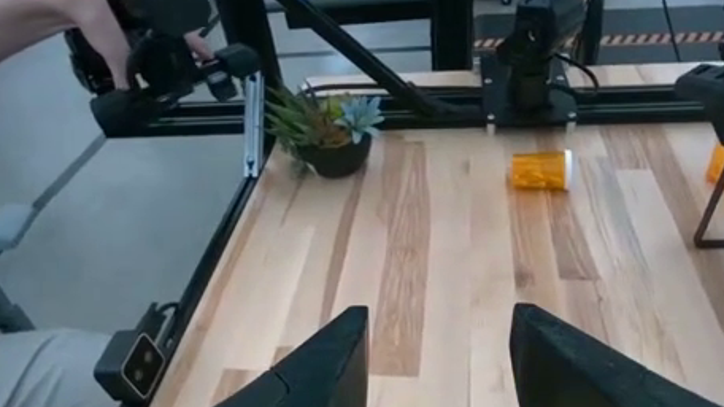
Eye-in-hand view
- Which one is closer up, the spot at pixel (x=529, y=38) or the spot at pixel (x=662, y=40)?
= spot at pixel (x=529, y=38)
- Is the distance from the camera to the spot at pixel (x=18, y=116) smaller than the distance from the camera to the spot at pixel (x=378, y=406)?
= No
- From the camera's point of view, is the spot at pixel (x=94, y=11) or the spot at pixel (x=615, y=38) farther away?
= spot at pixel (x=615, y=38)
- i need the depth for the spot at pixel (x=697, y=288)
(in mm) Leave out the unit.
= 462
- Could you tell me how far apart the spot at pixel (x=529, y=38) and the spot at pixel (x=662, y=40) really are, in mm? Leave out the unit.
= 2510
